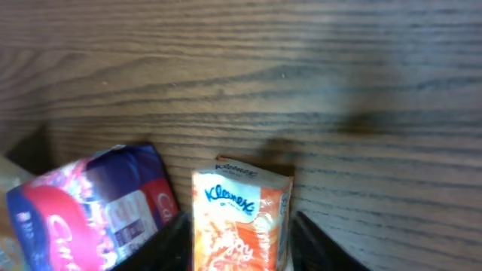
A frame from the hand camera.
1. Going 4 centimetres along the direction the fingers point: short of the tissue pack at pixel column 240, row 221 still?
no
2. How far is the tissue pack at pixel column 240, row 221 laterally from where the fingertips are? (Unit: cm)
right: 0.1 centimetres
